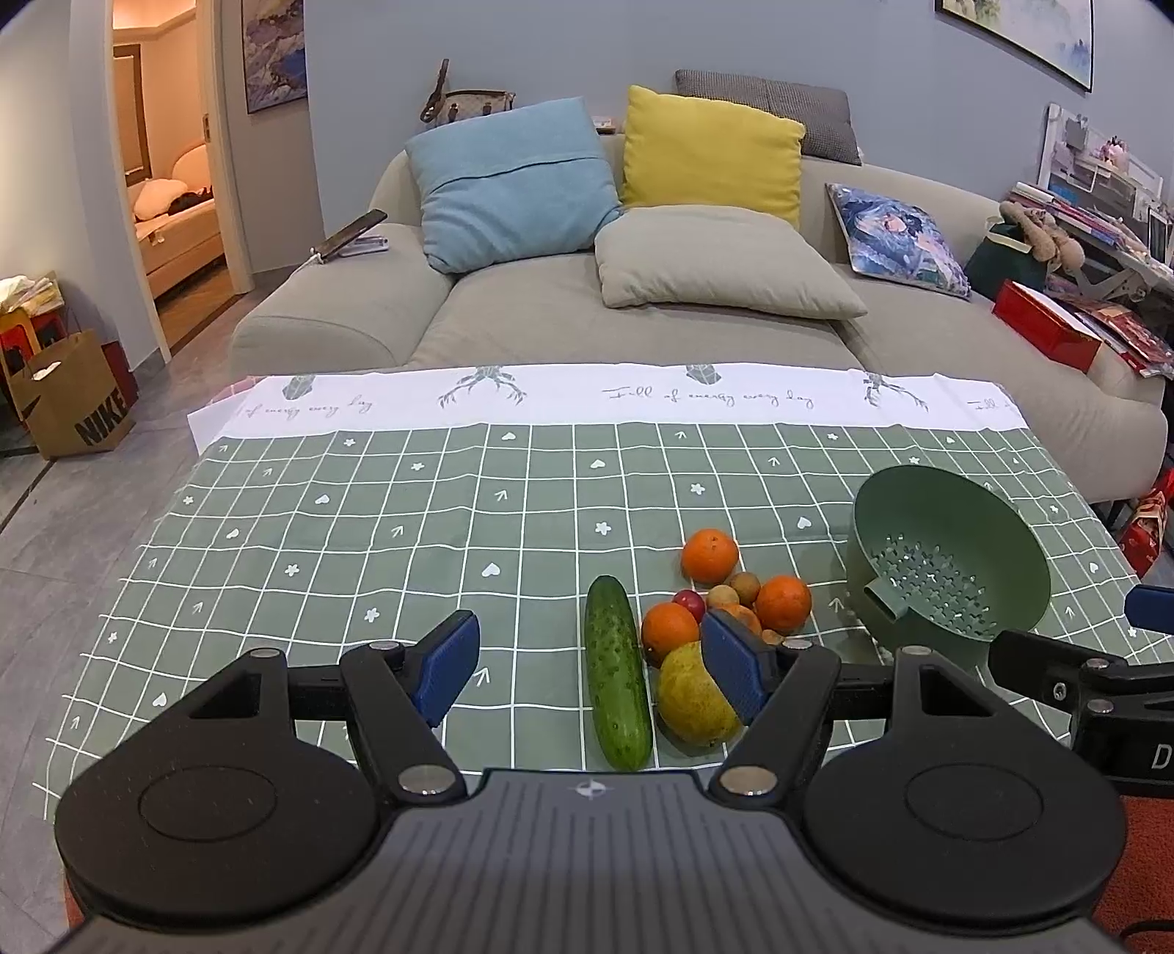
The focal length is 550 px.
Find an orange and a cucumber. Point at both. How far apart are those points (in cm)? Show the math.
Orange: at (711, 555), depth ≈ 42.5 cm
Cucumber: at (621, 713), depth ≈ 32.3 cm
Gap across the image ≈ 11.7 cm
Depth gap = 42.5 - 32.3 = 10.2 cm
Distance = √(gap across the image² + depth gap²) = √(11.7² + 10.2²) = 15.5 cm
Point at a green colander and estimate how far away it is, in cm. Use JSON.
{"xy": [947, 568], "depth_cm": 44.1}
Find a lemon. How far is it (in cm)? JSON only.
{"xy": [690, 704], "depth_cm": 30.8}
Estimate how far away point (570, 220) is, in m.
1.056
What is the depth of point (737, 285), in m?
0.822
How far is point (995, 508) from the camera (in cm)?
40.3
